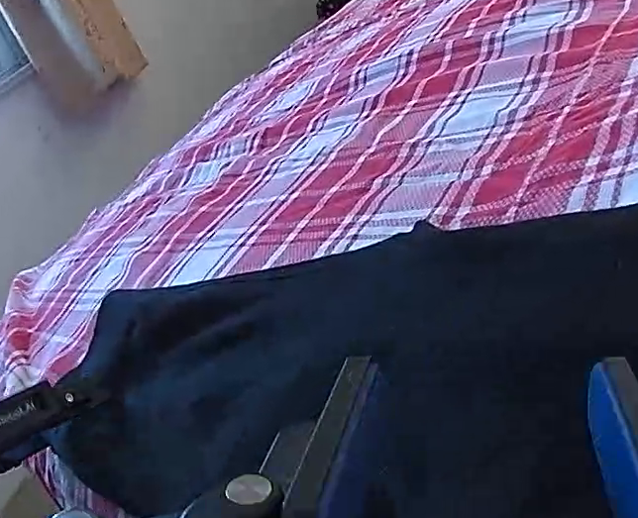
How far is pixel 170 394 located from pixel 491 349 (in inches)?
7.26

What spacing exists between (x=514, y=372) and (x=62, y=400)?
0.236 metres

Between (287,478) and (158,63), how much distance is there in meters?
1.811

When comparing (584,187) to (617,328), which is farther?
(584,187)

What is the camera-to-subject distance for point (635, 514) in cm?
7.3

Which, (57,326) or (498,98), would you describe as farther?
(57,326)

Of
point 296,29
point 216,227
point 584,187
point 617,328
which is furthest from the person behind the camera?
point 296,29

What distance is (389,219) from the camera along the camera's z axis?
0.341 m

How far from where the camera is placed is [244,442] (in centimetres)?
24.9

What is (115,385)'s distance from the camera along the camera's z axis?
350 mm

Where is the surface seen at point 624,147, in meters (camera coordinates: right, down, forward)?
(0.133, -0.049, 0.241)

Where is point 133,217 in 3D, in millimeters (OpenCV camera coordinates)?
(-208, -42, 655)

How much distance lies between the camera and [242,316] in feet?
1.054

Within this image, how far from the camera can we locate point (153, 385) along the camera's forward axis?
0.329m

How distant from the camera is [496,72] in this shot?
17.21 inches

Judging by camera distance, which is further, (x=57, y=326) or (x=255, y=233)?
(x=57, y=326)

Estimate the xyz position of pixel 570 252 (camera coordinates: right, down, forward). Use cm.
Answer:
(8.6, -0.2, 19.7)

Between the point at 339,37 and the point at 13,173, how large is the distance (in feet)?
3.319

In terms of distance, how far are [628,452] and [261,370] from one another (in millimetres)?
212

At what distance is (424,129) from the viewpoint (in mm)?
425

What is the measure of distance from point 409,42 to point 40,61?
1180 mm

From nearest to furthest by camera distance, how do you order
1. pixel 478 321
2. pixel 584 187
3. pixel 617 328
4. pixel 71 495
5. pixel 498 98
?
1. pixel 617 328
2. pixel 478 321
3. pixel 584 187
4. pixel 71 495
5. pixel 498 98

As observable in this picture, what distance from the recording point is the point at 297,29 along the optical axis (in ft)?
6.855
